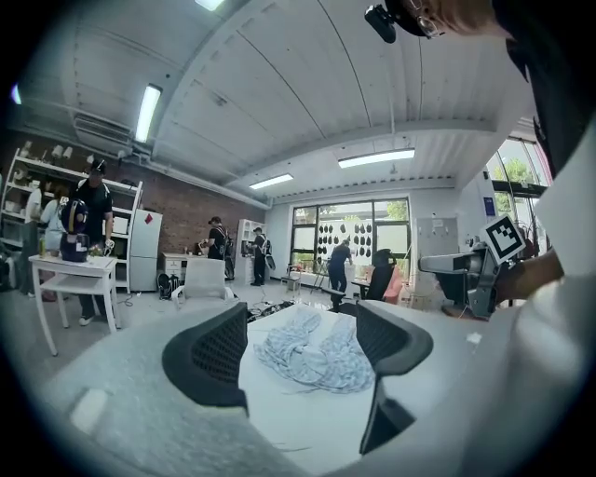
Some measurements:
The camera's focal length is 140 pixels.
Query: What's the depth to point (373, 239)? I need it in feet.
Result: roughly 11.6 feet
Query: is point (358, 256) nearer to camera compared to the garment at pixel (312, 352)
Result: no
Query: Need depth of point (191, 225) from the camera. I need it in feet.
Result: roughly 9.9 feet
Query: Say the depth of point (329, 114). I need it in feet.
Result: roughly 5.1 feet
